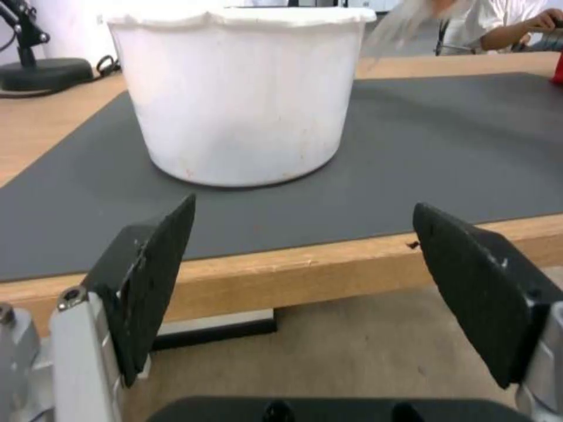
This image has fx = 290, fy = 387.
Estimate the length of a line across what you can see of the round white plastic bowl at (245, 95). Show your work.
True span ≈ 17.5 cm
Edges: (130, 92), (348, 99)
Span in pixels = √((348 − 130)² + (99 − 92)²) = 218 px
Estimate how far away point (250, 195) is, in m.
0.22
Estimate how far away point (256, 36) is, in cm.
16.9
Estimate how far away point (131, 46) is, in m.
0.19
